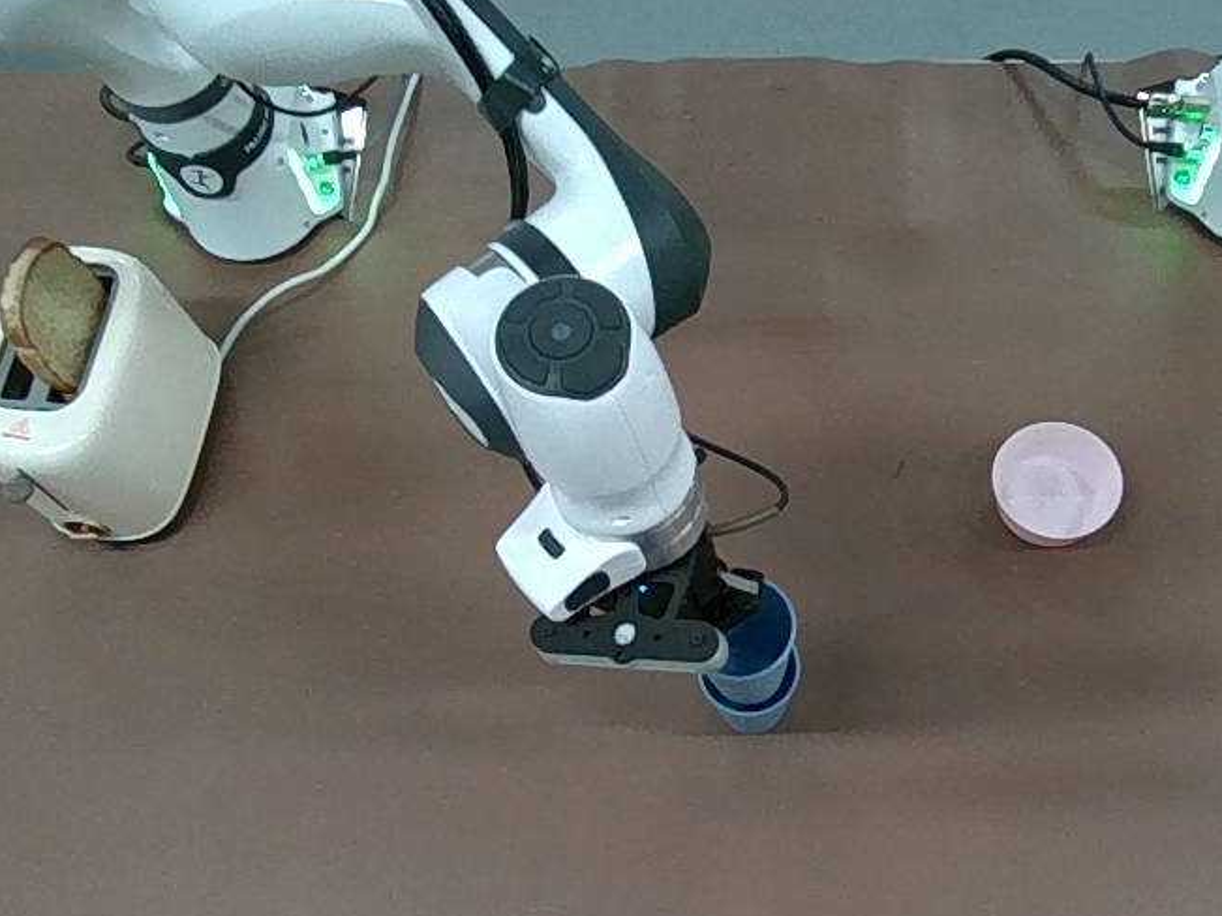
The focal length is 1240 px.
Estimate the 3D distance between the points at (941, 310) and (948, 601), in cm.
32.1
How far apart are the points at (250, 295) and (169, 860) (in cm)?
58.2
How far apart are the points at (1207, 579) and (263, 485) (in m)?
0.908
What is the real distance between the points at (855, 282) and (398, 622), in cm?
56.9
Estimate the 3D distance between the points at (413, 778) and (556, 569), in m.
0.446
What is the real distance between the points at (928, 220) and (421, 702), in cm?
71.3
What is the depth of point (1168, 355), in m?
1.241
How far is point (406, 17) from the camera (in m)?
0.651
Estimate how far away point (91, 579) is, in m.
1.181
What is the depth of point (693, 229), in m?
0.701
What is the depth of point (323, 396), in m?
1.243
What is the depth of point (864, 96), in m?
1.353
